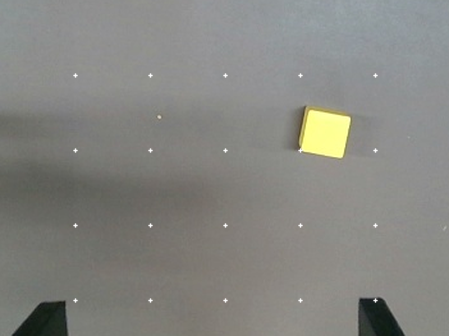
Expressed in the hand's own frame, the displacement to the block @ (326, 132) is 108 millimeters right, 8 millimeters up and 412 millimeters forward.
